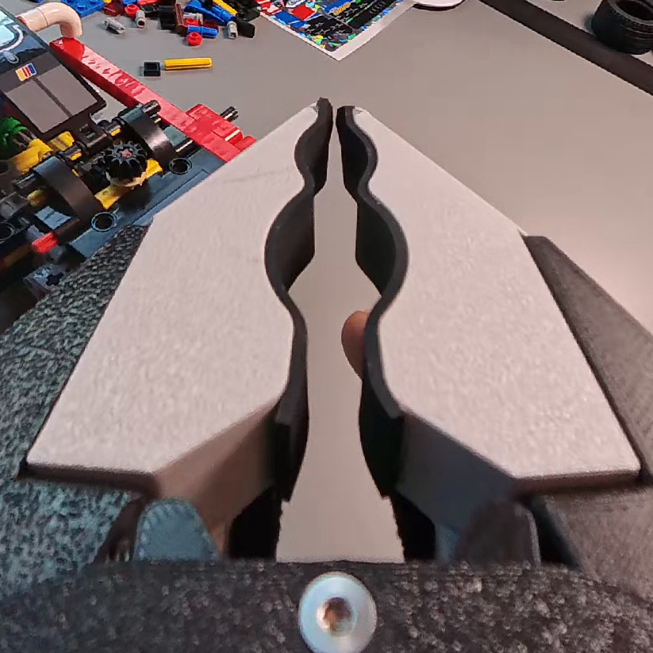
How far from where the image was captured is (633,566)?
6.3 cm

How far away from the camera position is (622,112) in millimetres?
343

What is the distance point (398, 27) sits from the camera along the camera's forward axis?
13.82 inches

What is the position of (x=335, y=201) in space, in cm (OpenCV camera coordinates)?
(0.4, -5.6, 27.6)

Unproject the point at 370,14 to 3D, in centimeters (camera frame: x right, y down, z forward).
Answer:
(2.6, -18.7, 35.1)

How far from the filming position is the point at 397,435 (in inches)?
3.00

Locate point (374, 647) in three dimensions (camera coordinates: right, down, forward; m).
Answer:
(0.004, 0.023, 0.056)

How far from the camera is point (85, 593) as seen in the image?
0.06 m

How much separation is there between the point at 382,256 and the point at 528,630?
0.06 m

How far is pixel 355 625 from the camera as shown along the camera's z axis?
5.9cm

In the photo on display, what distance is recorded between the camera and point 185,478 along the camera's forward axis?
0.229ft

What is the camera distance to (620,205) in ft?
0.99

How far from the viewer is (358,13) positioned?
1.146 ft
